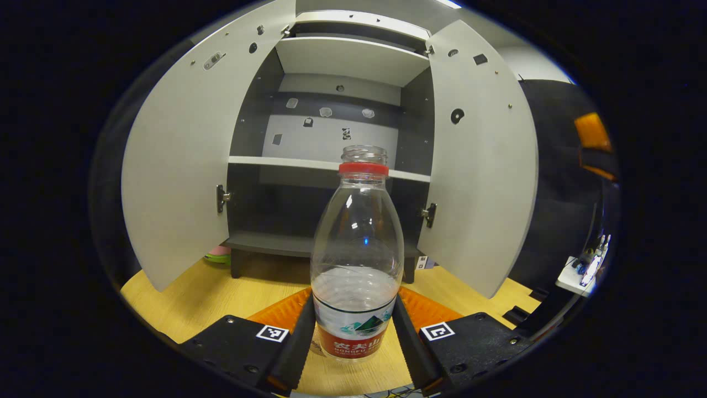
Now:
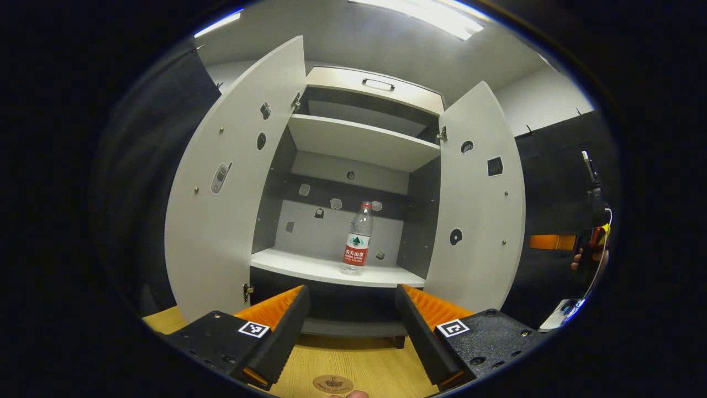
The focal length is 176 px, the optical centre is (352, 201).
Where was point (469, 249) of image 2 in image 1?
[474, 124]
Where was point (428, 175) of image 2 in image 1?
[420, 85]
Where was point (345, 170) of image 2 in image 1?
[334, 84]
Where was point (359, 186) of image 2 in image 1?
[349, 96]
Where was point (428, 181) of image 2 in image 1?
[420, 89]
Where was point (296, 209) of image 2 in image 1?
[284, 121]
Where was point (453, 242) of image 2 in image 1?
[455, 121]
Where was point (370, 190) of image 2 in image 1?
[361, 100]
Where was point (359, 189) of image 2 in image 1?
[350, 99]
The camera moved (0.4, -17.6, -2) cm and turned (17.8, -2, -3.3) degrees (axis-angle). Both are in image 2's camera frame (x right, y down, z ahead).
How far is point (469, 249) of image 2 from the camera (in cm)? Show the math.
In image 1: (474, 124)
Lens distortion: too large to triangulate
Depth ~ 28.6 cm
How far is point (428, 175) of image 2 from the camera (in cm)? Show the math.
In image 1: (420, 85)
Lens distortion: too large to triangulate
Depth ~ 54.5 cm
